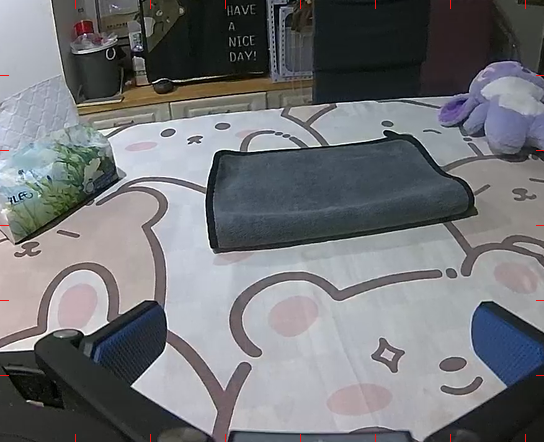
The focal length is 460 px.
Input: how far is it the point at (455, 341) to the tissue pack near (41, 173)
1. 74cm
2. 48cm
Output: 2.
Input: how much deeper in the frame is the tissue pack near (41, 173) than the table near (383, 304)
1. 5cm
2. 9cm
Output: 2.
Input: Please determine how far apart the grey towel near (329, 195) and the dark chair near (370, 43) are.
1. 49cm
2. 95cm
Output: 2.
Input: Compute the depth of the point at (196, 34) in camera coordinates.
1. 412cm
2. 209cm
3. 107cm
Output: 2.
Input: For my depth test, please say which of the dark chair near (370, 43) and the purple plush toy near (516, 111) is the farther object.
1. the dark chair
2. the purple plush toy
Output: 1.
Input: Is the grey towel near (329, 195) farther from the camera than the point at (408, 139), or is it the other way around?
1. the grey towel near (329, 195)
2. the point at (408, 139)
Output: 2.
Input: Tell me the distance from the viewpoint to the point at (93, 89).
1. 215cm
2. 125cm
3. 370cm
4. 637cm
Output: 1.
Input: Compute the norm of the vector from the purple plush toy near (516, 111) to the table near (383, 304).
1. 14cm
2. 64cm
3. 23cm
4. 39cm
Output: 4.
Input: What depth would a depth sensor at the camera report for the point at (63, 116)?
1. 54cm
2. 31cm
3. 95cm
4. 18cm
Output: 1.
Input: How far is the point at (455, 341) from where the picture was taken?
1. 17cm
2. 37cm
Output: 2.
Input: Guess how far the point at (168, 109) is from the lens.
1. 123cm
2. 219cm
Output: 2.
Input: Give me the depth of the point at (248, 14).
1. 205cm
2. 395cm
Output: 1.
